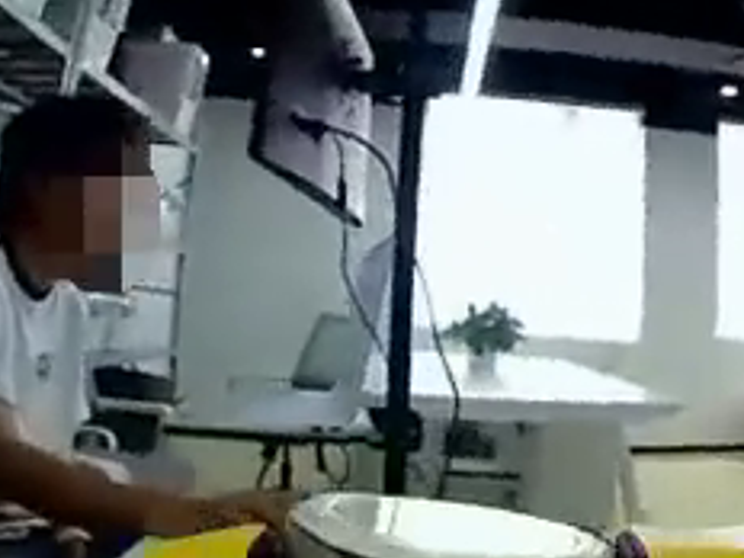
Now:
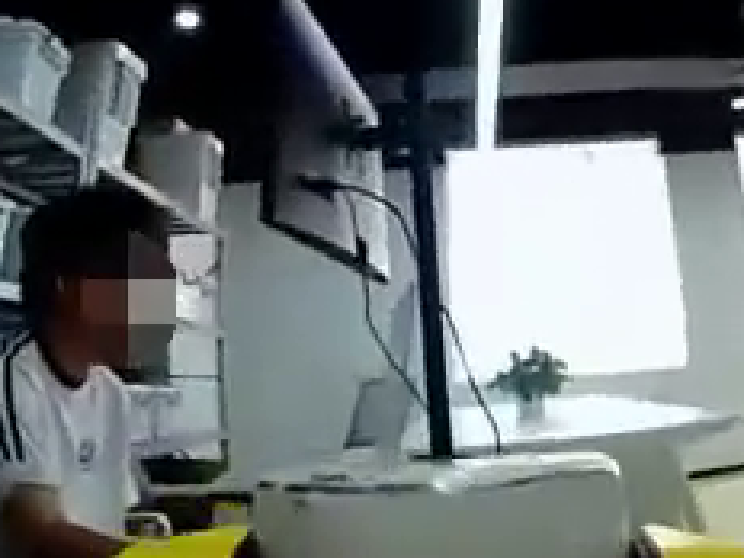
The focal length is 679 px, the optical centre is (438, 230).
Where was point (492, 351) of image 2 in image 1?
[450, 301]
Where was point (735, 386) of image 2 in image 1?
[684, 369]
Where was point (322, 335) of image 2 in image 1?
[283, 260]
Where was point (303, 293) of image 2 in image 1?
[269, 216]
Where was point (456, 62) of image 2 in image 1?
[453, 7]
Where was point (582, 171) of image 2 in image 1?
[561, 132]
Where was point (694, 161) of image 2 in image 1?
[674, 140]
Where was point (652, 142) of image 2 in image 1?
[636, 114]
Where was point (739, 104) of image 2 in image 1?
[727, 91]
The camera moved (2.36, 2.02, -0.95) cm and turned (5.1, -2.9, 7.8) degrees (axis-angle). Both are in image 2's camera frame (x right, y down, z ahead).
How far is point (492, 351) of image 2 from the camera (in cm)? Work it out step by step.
Match in image 1: (450, 301)
Lens distortion: small
With the camera's turn undone = (450, 301) rotated by (-5.1, 2.9, -7.8) degrees = (499, 358)
Disparity in x = 499 - 492 = 7 px, too small to triangulate
Depth ~ 471.9 cm
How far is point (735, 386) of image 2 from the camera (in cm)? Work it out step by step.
Match in image 1: (684, 369)
Lens distortion: too large to triangulate
Depth ~ 455.2 cm
